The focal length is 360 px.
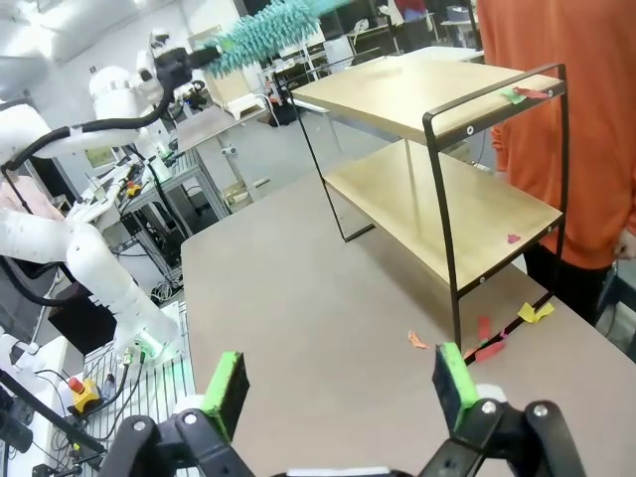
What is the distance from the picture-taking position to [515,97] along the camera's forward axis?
0.928 feet

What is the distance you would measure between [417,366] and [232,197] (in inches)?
115.82

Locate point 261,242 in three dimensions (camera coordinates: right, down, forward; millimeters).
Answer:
(-137, -11, 893)

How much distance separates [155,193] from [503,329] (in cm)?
215.1

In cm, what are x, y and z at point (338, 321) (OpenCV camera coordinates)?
(3.8, 12.9, 61.5)

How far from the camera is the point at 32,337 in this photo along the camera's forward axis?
9.297 ft

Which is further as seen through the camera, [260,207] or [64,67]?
[64,67]

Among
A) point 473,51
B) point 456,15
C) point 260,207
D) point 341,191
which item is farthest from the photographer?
point 456,15

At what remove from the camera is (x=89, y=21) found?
3757 millimetres

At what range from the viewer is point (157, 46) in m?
0.665

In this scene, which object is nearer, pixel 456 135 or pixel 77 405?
pixel 456 135

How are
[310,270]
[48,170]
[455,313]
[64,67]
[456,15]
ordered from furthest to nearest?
[48,170] → [64,67] → [456,15] → [310,270] → [455,313]

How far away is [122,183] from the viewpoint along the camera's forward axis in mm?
2392

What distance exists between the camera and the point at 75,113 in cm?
429.4

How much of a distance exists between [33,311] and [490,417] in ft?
14.499

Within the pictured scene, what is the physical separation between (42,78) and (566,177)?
605.4 centimetres

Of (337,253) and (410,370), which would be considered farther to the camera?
(337,253)

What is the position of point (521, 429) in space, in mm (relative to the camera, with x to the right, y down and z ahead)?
(59, 52, 81)

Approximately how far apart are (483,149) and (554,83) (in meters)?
2.573

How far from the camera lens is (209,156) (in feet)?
10.398

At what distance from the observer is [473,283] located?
0.376 metres

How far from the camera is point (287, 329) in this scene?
643mm

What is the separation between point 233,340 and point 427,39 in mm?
4669
